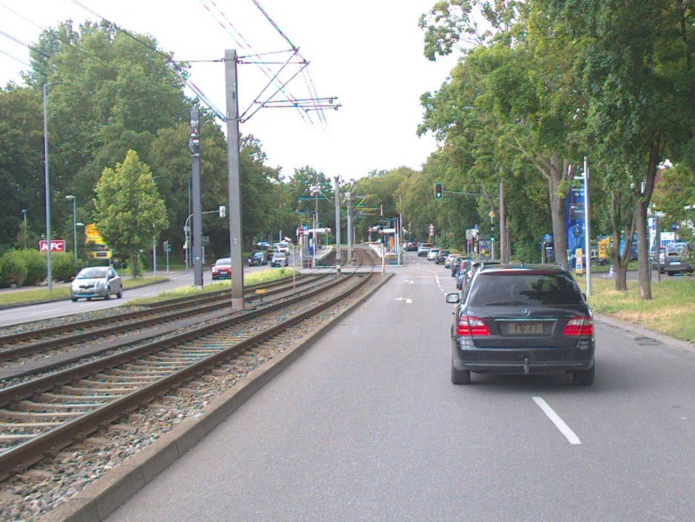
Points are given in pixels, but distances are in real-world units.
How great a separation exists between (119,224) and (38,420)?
7075cm

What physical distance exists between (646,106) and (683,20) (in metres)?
2.22

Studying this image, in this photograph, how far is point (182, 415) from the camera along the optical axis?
952 cm

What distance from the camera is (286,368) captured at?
14455 mm

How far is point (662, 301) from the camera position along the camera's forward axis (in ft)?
85.0

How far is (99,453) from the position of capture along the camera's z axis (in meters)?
8.09

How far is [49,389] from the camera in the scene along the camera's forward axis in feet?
40.4

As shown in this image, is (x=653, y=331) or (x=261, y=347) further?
(x=653, y=331)

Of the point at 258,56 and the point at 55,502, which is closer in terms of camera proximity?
the point at 55,502

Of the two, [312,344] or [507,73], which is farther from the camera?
[507,73]

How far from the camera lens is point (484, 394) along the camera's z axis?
1189 cm

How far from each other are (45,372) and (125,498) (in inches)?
328

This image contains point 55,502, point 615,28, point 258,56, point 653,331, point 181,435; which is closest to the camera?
point 55,502

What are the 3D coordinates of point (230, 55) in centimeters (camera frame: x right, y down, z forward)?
(-345, -585, 3110)

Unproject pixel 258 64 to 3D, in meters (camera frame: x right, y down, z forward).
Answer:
(-2.67, -5.70, 31.61)

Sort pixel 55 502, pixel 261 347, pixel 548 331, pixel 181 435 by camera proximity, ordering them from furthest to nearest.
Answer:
pixel 261 347 > pixel 548 331 > pixel 181 435 > pixel 55 502

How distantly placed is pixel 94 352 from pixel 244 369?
13.4ft

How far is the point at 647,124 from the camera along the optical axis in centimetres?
2277

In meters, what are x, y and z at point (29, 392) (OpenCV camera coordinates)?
(-3.47, 1.37, 11.69)

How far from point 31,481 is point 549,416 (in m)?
5.14

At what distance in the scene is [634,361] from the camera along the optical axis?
15336mm

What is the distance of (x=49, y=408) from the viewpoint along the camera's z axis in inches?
440

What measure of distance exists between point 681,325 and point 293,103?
14.9 meters
